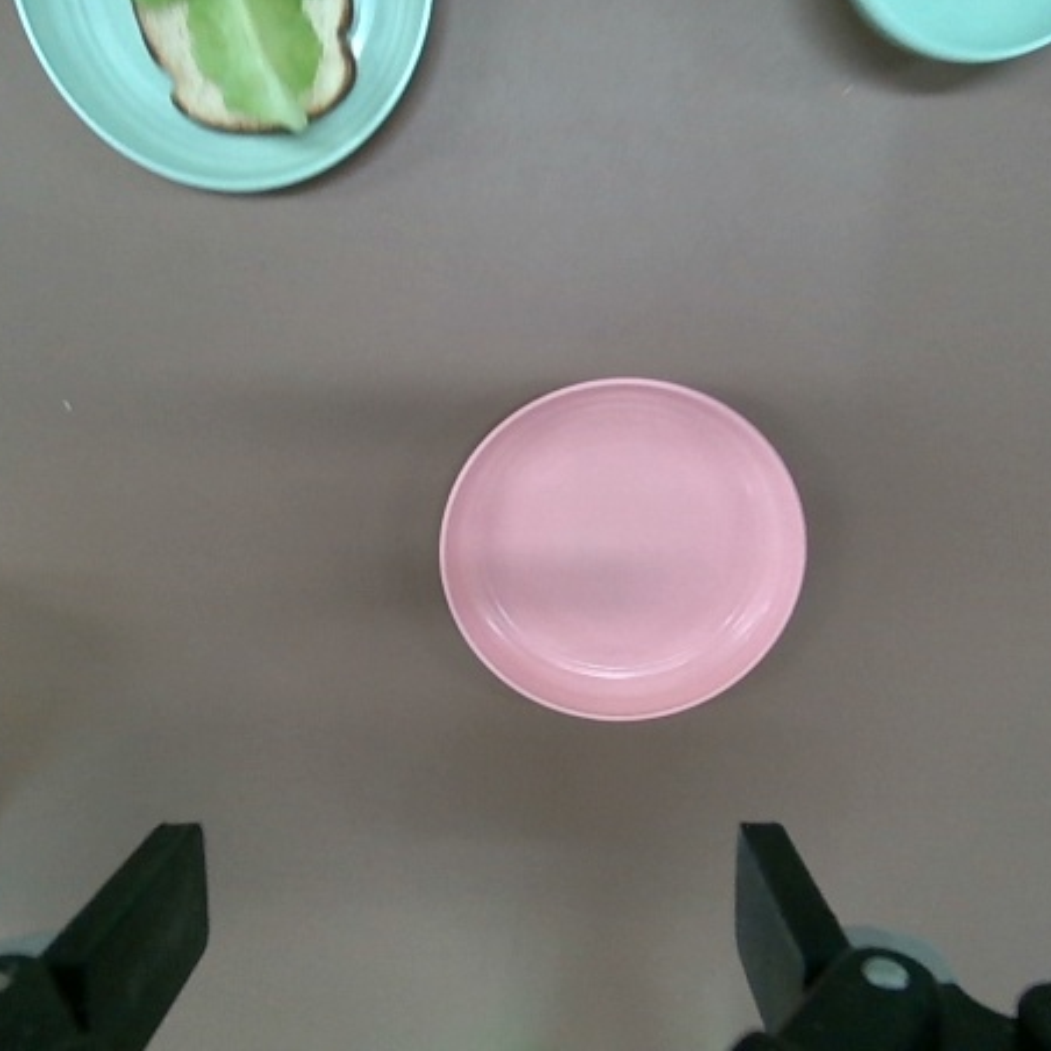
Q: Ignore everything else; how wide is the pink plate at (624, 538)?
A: Around 19.8cm across.
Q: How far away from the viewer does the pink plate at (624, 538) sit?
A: Close to 51.2cm.
